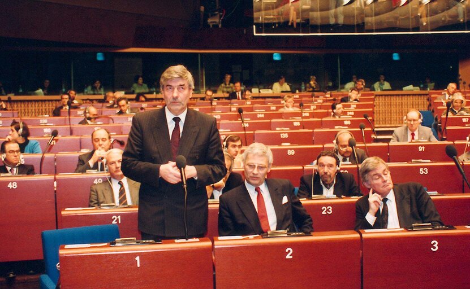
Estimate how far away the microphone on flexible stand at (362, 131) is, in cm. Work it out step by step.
Endpoints: (362, 122), (366, 155)
Physical size ≈ 30.7 cm
Apparent size = sqrt((366 - 362)^2 + (155 - 122)^2) = 33 px
Focal length ≈ 530 px
Distance = focal length * physical size / apparent size = 530 * 30.7 / 33 = 493.1 cm
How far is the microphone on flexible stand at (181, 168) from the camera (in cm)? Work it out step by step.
Endpoints: (182, 155), (185, 238)
Physical size ≈ 32.7 cm
Apparent size = sqrt((185 - 182)^2 + (238 - 155)^2) = 83 px
Distance = focal length * physical size / apparent size = 530 * 32.7 / 83 = 208.8 cm
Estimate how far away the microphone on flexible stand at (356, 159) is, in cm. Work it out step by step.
Endpoints: (349, 137), (359, 184)
Physical size ≈ 36.9 cm
Apparent size = sqrt((359 - 349)^2 + (184 - 137)^2) = 48 px
Distance = focal length * physical size / apparent size = 530 * 36.9 / 48 = 407.4 cm
